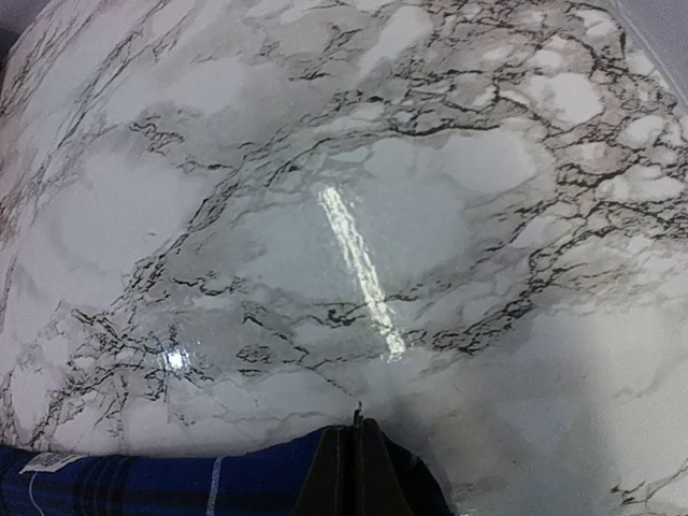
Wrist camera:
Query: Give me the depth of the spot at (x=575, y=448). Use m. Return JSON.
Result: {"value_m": 0.097}
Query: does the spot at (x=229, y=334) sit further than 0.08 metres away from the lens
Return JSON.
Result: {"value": true}
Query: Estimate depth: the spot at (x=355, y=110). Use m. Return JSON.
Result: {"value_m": 0.131}
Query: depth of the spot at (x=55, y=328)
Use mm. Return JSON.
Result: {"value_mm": 169}
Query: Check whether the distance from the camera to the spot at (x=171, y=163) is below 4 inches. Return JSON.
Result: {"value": false}
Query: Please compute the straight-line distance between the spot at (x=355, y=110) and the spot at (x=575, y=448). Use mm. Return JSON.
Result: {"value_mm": 147}
